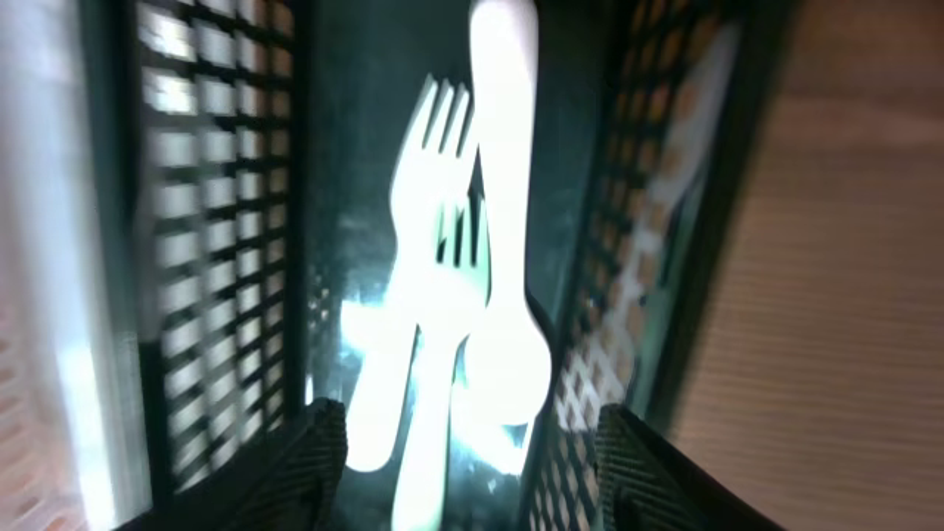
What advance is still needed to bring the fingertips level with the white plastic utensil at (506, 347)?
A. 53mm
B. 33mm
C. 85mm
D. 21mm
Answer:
C. 85mm
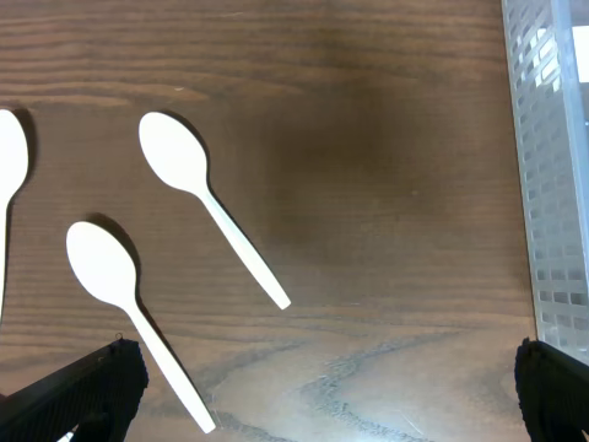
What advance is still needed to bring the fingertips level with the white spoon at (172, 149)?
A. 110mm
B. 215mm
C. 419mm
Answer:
B. 215mm
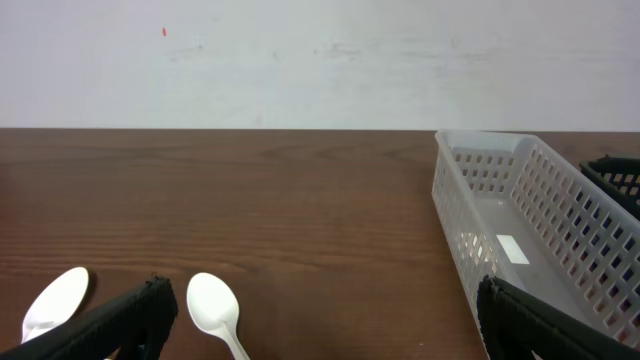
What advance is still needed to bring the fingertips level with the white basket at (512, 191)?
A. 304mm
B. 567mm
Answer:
A. 304mm
